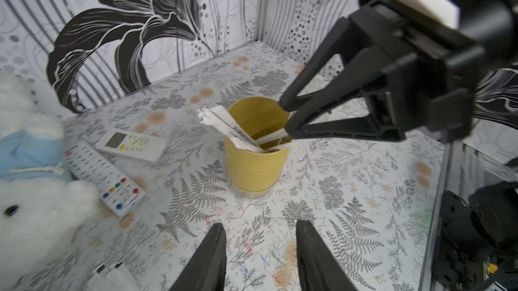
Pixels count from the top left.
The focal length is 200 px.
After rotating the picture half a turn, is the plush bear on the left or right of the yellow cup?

right

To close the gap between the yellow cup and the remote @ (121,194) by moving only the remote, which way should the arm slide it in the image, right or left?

right

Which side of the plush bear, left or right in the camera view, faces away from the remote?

left

